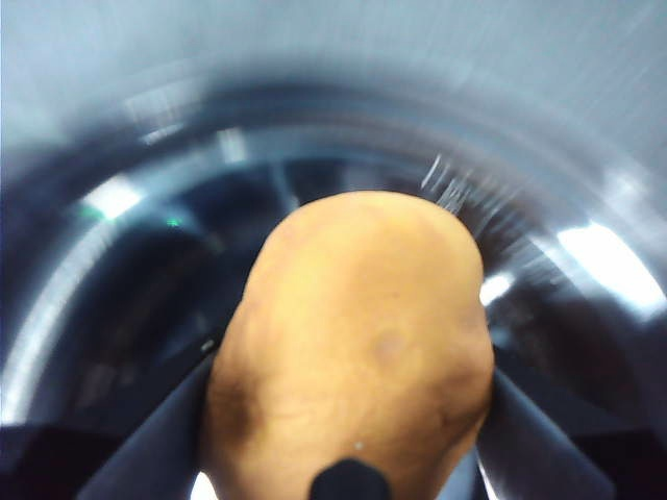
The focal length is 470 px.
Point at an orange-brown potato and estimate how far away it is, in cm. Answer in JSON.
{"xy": [354, 345], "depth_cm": 9.1}
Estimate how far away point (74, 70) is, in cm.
33.0
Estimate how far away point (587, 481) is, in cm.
8.8
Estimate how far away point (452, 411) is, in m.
0.095
